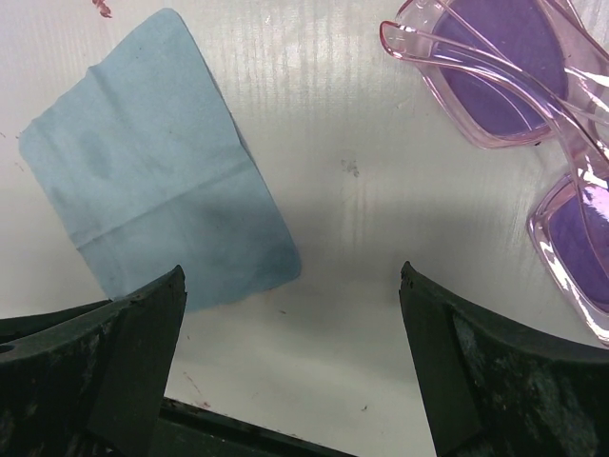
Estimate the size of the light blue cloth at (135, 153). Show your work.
Actual size ≈ 13.5 cm
Edges: (92, 67), (211, 305)
Apparent size = √((211 - 92)² + (305 - 67)²) = 266 px
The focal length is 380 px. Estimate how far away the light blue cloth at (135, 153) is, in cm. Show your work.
Distance from the camera = focal length × actual size / apparent size = 380 × 13.5 / 266 = 19.3 cm
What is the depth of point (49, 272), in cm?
24.9
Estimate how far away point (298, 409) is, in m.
0.210
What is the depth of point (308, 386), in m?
0.201
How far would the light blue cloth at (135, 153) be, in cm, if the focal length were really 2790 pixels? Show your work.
Distance from the camera = focal length × actual size / apparent size = 2790 × 13.5 / 266 = 141.6 cm
